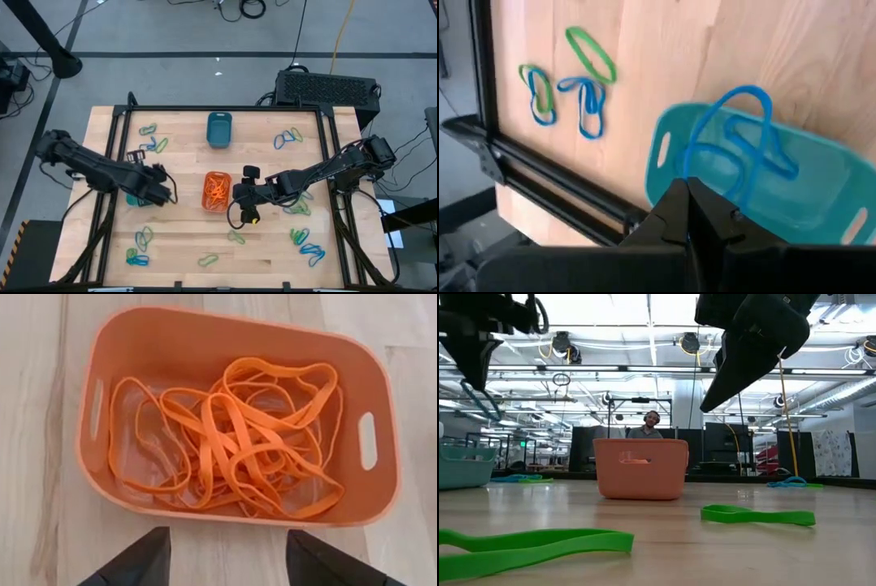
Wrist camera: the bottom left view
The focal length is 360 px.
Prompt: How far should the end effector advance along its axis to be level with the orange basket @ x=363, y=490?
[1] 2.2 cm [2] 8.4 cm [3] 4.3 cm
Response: 2

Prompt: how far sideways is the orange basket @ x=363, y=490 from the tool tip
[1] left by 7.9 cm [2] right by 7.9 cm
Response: 2

